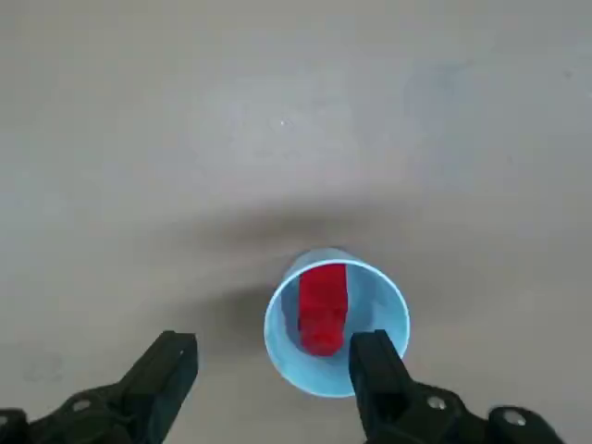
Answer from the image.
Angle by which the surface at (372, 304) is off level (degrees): 75
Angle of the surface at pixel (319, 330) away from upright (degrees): 76
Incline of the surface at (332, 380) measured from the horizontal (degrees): 84
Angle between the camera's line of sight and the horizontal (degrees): 83
